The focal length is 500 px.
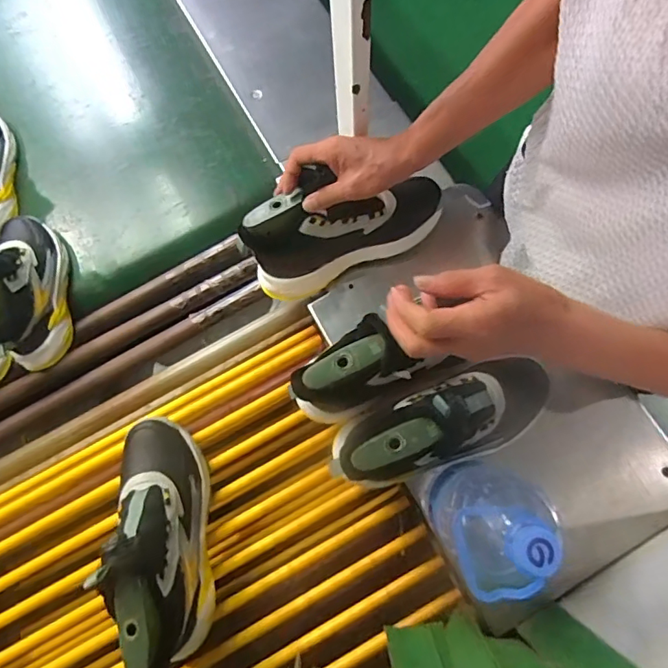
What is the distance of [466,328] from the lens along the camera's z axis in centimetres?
37.0

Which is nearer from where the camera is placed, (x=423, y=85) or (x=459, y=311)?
(x=459, y=311)

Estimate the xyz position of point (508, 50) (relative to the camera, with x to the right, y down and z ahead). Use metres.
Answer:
(0.164, -0.268, 0.447)

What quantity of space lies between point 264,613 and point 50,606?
0.263 m

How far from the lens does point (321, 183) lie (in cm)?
54.9

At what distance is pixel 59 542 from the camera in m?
0.655

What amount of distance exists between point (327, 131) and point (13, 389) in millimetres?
645

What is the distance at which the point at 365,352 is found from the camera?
0.514 meters

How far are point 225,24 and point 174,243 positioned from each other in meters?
0.438

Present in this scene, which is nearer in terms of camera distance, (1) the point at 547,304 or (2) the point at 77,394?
(1) the point at 547,304

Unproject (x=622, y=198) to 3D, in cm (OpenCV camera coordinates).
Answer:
(22.2, -10.6, 37.7)

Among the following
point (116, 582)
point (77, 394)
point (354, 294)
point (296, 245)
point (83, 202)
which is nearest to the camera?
point (116, 582)

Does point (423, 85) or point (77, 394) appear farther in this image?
point (423, 85)

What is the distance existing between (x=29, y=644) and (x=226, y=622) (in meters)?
0.237

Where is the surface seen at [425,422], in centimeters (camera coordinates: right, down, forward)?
(8.9, 8.3, 49.6)

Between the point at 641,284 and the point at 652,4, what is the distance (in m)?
0.216

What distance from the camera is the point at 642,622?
1.529 feet

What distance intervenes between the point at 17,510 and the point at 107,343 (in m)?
0.247

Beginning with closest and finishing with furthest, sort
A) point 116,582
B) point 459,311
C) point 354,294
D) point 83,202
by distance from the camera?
point 459,311 → point 116,582 → point 354,294 → point 83,202

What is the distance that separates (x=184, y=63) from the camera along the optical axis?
88.8 centimetres

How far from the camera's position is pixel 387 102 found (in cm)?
82.9

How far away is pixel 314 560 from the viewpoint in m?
0.644

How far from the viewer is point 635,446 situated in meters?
0.621
